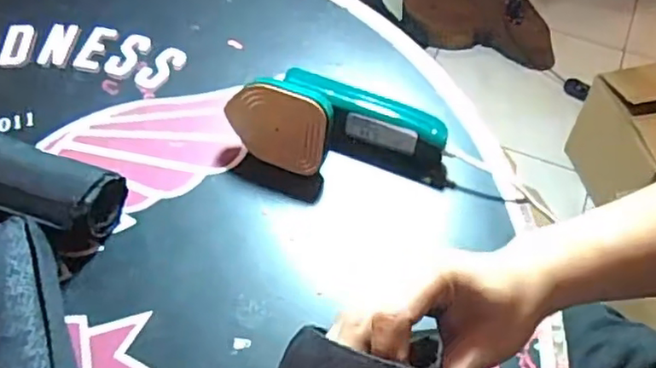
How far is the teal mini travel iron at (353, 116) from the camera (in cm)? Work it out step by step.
Edge pixels: (228, 100), (442, 171)
Real size across the line of sight ≈ 19.7 cm
Size in the image = √((442 − 228)² + (171 − 100)²) = 225 px
Focal length ≈ 620 px
Distance = focal length × real size / size in the image = 620 × 19.7 / 225 = 54.3 cm
